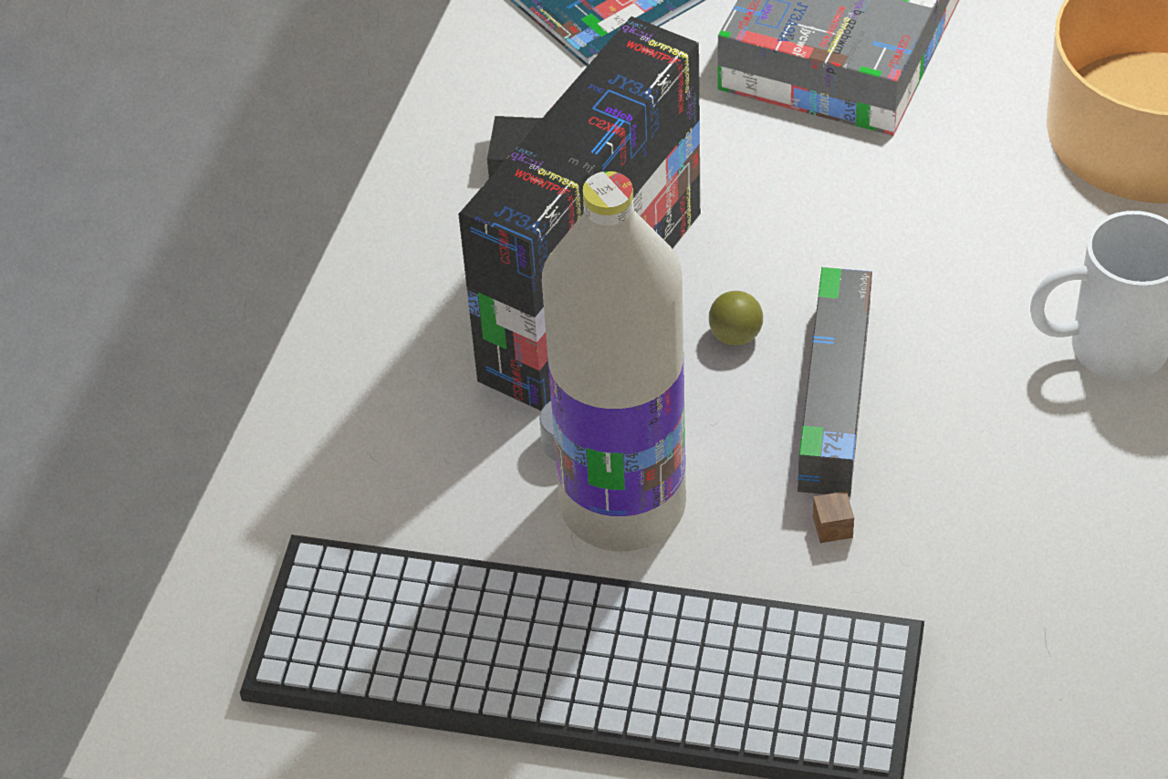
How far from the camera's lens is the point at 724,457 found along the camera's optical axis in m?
1.82

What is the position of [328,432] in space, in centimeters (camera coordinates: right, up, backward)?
(-18.2, -3.1, -184.9)

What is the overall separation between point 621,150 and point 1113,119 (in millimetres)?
384

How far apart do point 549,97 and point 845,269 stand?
319 mm

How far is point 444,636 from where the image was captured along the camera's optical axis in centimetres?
171.4

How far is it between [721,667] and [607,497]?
13.7 centimetres

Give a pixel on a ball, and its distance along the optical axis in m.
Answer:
[735, 317], 1.856 m

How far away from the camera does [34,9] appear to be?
126.59 inches

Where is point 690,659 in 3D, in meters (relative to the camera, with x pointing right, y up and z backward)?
(0.069, -0.176, -1.694)

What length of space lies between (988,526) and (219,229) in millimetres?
1406

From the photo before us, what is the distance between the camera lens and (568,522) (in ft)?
5.85

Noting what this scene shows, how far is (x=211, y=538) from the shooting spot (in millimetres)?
1794

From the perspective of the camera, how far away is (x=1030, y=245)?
1935mm

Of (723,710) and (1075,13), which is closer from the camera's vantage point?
(723,710)

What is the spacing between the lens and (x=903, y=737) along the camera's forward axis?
165.3 centimetres

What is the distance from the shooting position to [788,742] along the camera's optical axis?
1.65 metres

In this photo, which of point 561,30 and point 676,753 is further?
point 561,30

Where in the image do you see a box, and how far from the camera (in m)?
[835,382], 1.805 m
